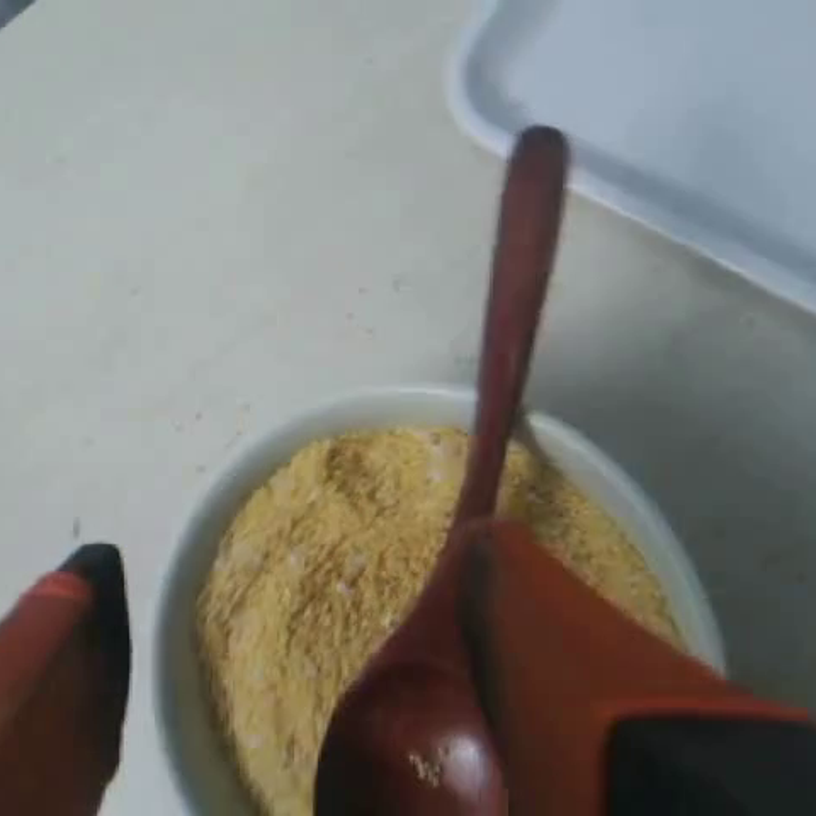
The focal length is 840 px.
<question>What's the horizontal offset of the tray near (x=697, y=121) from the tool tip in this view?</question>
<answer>From here, 11.7 cm right.</answer>
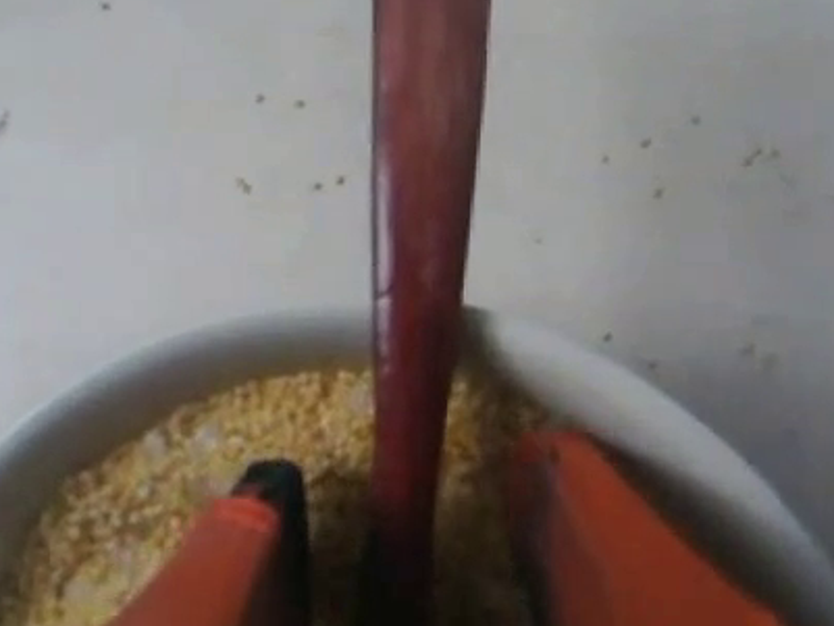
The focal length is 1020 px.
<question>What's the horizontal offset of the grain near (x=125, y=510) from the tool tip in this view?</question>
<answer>From here, 3.8 cm left.</answer>
